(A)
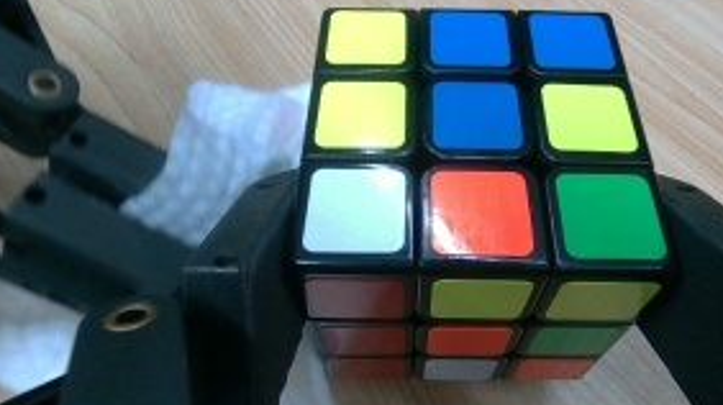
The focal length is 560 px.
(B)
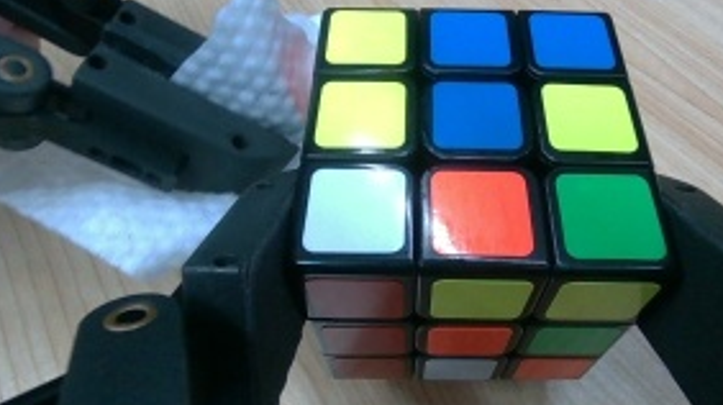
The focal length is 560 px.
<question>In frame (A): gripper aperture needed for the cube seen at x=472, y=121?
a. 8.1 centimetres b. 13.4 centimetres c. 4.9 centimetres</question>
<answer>c</answer>
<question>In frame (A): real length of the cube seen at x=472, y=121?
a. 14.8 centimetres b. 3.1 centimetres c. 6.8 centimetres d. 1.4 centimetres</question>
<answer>c</answer>
